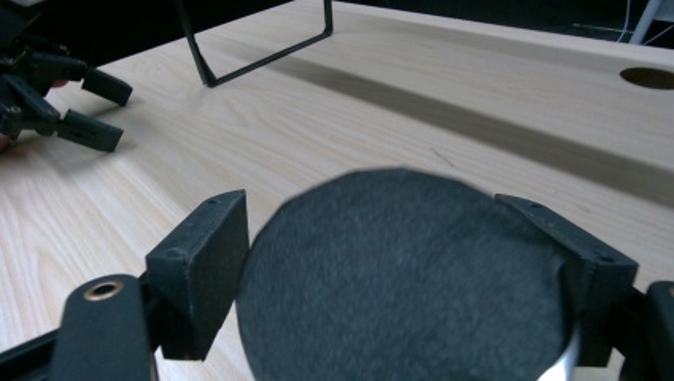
the round black felt-faced disc near <398, 278> depth from viewpoint ... 6 centimeters.
the point at <40, 51> depth (from camera) ... 31 centimeters.
the point at <668, 196>/the point at <655, 30> farther from lens ... The point at <655, 30>.
the round black felt-faced disc near <398, 278> to the point at <668, 196> dist ... 24 centimeters.
front-most of the point at <501, 138>, the point at <372, 253> ... The point at <372, 253>.
measured depth of the point at <512, 186> ... 22 centimeters.
the point at <402, 288> range from camera ... 6 centimeters.
true distance the point at <402, 288> to the point at <40, 51> ... 40 centimeters.
